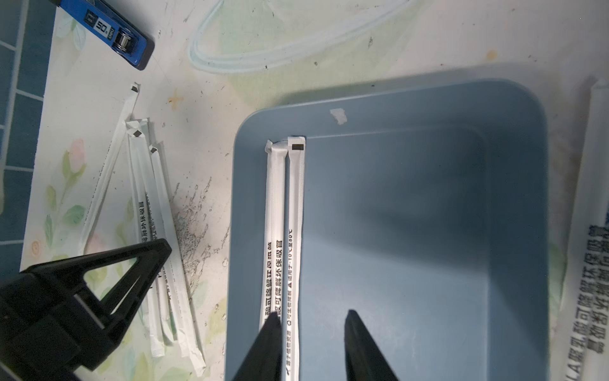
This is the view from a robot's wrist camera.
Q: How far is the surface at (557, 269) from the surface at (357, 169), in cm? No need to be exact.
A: 14
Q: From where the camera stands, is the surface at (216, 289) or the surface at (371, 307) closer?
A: surface at (371, 307)
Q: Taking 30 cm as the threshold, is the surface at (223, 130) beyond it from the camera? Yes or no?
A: No.
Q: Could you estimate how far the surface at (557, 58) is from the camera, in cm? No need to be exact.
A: 14
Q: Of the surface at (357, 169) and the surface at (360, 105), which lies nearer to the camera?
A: surface at (360, 105)
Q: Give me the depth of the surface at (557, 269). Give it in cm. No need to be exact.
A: 13
